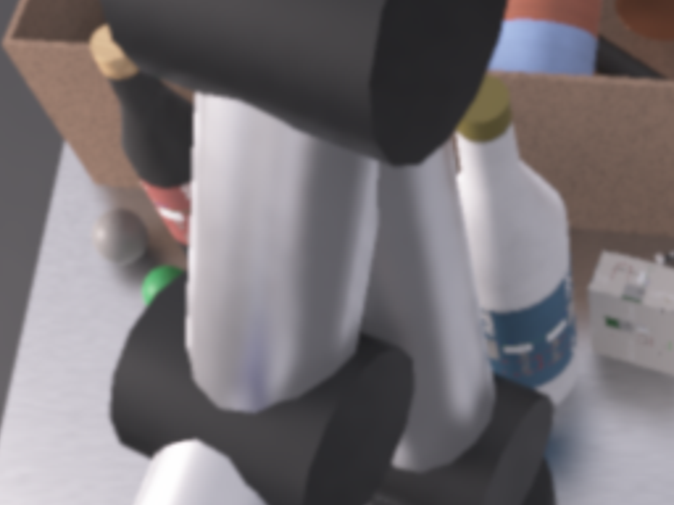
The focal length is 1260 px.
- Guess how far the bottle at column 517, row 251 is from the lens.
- 27.6 inches
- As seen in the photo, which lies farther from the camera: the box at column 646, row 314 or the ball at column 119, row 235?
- The ball
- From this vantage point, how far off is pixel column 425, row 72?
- 16.2 inches
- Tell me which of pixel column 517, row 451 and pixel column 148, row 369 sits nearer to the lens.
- Pixel column 148, row 369
